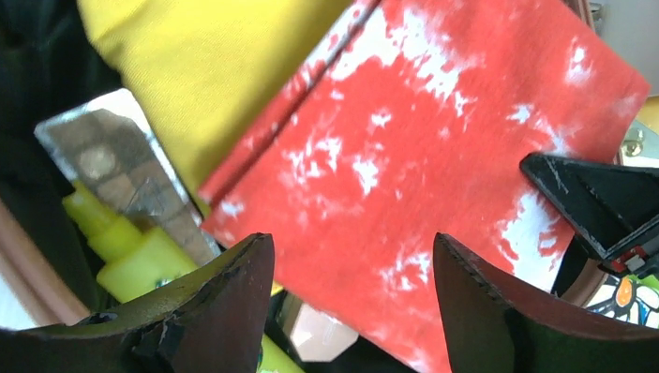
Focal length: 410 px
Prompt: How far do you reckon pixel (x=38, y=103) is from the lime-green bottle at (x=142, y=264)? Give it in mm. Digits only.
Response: 104

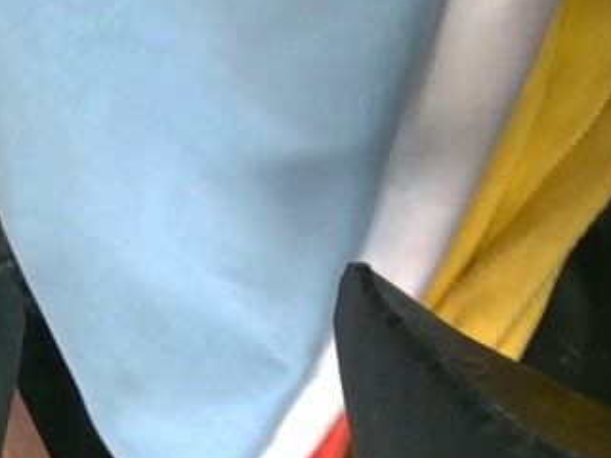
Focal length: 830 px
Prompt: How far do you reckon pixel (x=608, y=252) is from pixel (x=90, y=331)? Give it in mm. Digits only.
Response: 179

